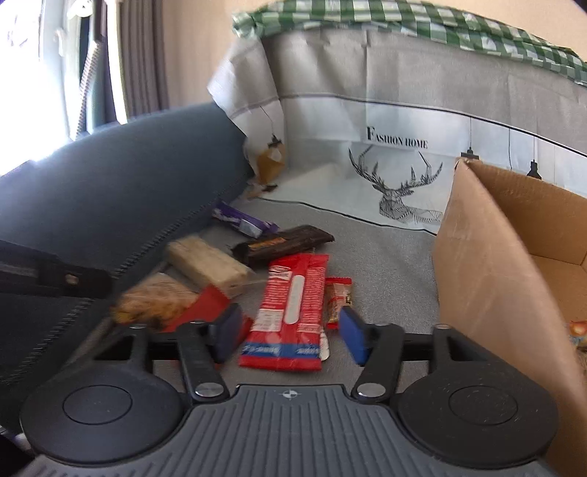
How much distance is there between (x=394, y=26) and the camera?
0.382m

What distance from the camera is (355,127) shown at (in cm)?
48.4

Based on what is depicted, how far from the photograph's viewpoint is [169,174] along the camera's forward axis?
0.304 metres

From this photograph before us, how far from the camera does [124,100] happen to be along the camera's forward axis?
0.555m

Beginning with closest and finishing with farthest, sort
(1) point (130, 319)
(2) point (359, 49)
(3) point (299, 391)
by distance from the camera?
(3) point (299, 391) < (1) point (130, 319) < (2) point (359, 49)

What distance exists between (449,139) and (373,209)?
234 mm

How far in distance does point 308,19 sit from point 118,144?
17.50 inches

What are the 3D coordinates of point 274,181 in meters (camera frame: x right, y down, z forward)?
(-0.032, -0.125, 0.529)

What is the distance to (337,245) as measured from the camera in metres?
0.342

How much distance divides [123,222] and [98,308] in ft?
0.299

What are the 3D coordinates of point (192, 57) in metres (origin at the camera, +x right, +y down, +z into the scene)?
(-0.324, -0.625, 0.709)

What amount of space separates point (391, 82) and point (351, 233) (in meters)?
0.341

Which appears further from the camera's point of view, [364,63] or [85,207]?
[364,63]

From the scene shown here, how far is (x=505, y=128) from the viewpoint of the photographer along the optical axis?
15.55 inches

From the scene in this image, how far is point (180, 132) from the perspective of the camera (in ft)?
1.099

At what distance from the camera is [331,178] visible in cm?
50.5

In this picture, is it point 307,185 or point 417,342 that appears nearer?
point 417,342

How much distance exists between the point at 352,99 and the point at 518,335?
506 mm

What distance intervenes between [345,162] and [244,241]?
28.1 cm

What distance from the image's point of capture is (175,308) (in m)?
0.215

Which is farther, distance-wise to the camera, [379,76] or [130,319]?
[379,76]

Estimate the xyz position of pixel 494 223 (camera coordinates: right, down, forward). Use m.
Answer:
(0.138, -0.015, 0.148)

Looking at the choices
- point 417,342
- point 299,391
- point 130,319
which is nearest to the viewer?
point 299,391
